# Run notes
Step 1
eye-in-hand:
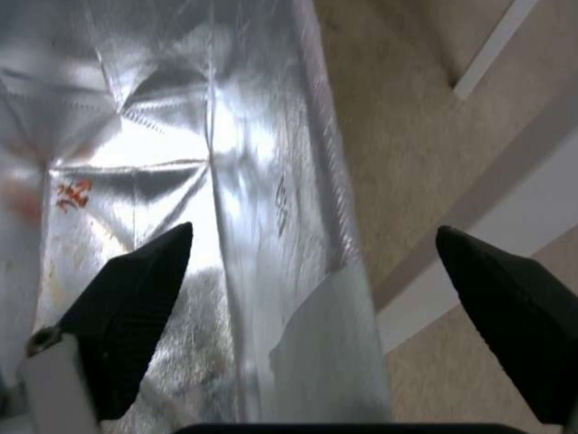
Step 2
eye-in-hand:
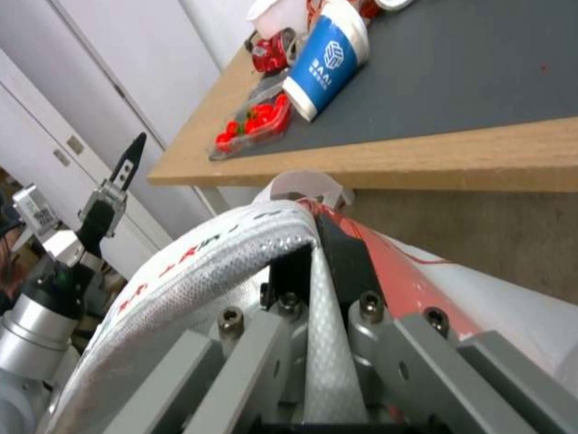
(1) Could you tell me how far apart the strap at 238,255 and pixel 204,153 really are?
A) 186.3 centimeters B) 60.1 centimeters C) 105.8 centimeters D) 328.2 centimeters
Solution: B) 60.1 centimeters
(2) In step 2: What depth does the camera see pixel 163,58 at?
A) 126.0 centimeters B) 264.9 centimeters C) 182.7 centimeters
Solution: A) 126.0 centimeters
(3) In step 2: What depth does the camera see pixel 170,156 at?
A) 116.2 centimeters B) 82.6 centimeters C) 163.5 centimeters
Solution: B) 82.6 centimeters
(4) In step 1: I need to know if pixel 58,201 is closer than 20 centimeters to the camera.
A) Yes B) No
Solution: B) No
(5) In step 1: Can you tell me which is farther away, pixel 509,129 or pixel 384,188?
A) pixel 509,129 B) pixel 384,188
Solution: A) pixel 509,129
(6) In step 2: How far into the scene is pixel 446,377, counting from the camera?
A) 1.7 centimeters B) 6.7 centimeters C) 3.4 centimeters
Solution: B) 6.7 centimeters
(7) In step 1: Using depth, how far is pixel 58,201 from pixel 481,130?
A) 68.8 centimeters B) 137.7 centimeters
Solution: A) 68.8 centimeters
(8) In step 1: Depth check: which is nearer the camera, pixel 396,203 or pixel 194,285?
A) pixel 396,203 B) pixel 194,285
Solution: B) pixel 194,285
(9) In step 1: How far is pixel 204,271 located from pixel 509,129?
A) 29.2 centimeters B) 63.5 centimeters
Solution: B) 63.5 centimeters
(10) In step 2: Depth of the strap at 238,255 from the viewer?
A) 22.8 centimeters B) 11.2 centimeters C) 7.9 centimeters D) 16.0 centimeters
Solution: B) 11.2 centimeters
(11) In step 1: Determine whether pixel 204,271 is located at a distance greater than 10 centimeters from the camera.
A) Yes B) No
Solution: A) Yes
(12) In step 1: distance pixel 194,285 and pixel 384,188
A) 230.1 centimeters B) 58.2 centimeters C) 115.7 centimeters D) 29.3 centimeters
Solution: D) 29.3 centimeters
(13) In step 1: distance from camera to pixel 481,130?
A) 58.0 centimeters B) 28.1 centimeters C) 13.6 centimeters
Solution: A) 58.0 centimeters
